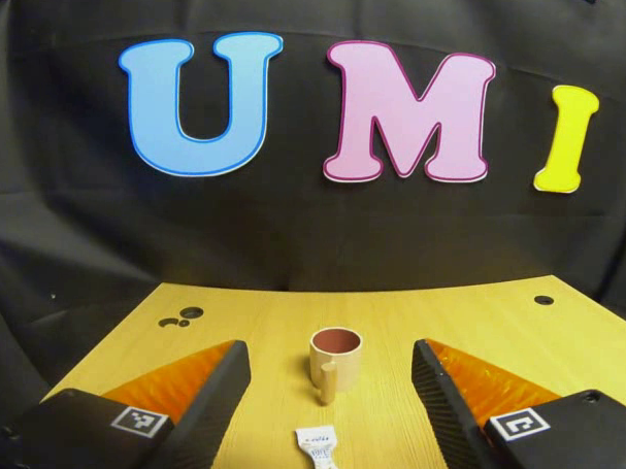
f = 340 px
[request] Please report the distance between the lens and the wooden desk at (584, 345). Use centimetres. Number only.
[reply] 46.8
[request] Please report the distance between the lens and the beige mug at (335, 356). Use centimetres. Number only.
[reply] 43.5
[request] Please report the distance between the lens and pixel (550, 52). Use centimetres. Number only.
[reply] 48.7
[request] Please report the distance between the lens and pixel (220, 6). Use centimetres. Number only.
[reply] 47.8
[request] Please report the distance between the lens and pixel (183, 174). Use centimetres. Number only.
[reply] 61.3
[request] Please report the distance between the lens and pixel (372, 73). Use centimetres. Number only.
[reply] 53.2
